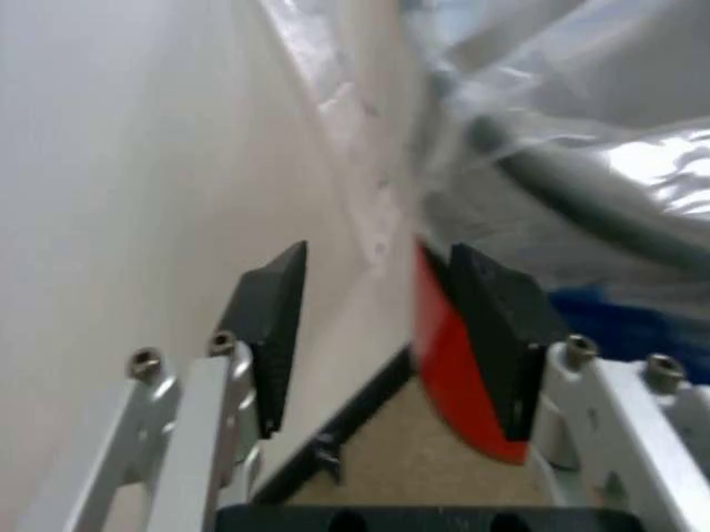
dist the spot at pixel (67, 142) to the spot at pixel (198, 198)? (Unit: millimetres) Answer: Around 109 millimetres
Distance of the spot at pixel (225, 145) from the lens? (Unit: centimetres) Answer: Around 36.1 centimetres
